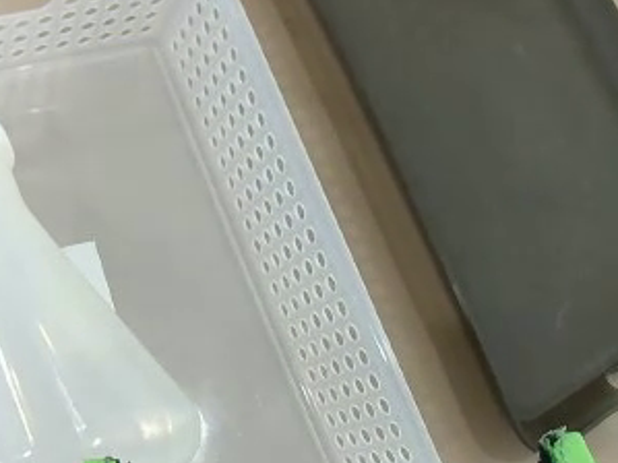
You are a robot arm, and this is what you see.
Behind the point at <232, 259>, at a greater camera distance, sits the point at <505, 102>, by 12.0 centimetres.
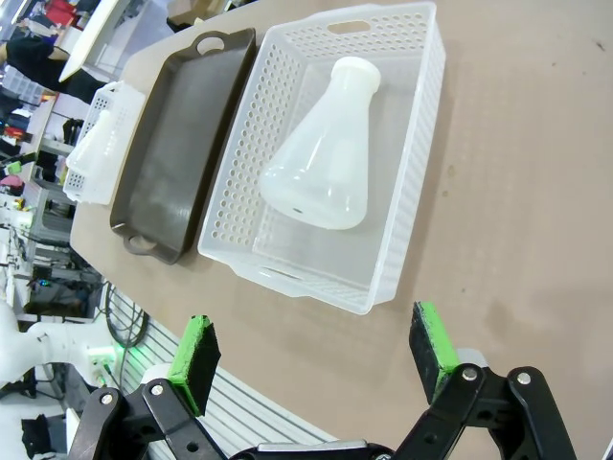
Behind the point at <496, 197>, at a greater camera distance, sits the point at <60, 271>, by 182.8 centimetres.
